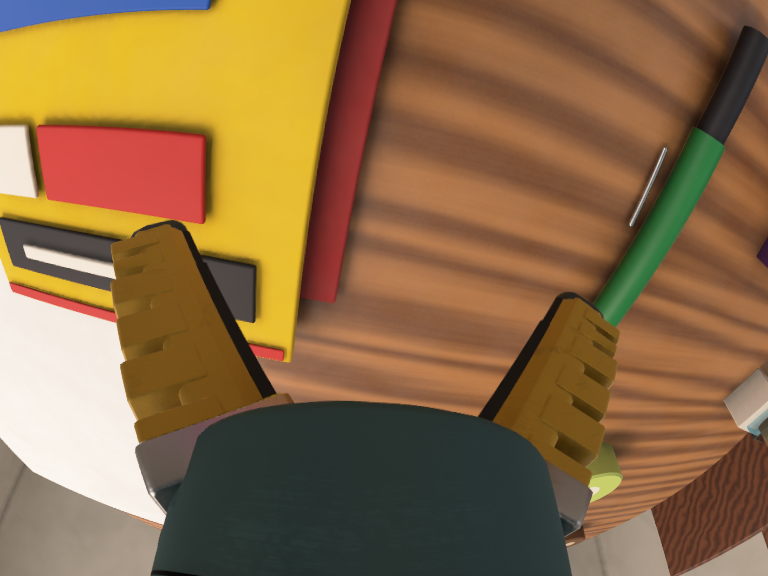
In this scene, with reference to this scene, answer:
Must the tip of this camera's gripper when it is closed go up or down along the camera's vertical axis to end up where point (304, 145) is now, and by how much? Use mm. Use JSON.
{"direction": "up", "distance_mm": 69}

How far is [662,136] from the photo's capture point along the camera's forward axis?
183 mm

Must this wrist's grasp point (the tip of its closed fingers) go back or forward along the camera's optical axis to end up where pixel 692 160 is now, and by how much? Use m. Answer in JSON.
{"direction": "forward", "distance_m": 0.053}

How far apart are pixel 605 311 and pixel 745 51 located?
0.203 meters

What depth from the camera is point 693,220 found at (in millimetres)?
216

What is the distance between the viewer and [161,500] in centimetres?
4.4

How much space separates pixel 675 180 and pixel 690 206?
1.9 cm

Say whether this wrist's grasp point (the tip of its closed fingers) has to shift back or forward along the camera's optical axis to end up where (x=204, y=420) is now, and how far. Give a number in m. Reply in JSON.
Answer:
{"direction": "back", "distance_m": 0.064}

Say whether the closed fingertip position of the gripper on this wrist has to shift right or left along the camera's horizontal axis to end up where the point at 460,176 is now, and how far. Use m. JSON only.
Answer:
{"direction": "right", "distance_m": 0.046}

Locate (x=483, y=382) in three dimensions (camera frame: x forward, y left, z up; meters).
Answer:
(0.318, -0.086, -0.082)

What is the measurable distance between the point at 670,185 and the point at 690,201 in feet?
0.054

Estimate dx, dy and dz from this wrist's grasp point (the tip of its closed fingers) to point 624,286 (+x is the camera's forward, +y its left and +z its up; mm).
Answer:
(109, -167, 3)

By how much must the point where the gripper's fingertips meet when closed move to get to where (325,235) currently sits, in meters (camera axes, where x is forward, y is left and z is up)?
(0.103, 0.031, 0.033)

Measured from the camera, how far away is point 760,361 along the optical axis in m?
0.326

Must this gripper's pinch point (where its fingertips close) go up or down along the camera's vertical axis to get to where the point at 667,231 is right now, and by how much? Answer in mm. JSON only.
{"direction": "up", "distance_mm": 38}

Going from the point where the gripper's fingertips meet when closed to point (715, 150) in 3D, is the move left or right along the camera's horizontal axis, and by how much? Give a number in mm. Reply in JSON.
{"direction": "right", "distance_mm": 202}

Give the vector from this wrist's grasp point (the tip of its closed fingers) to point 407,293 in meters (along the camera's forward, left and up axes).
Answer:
(0.141, -0.019, -0.001)

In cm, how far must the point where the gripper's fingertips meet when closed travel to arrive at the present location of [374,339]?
17.2

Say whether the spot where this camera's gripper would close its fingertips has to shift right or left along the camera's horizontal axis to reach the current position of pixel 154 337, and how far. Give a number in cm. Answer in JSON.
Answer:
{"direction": "left", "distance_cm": 4.1}

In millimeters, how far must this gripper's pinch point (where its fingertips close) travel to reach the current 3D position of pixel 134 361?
73
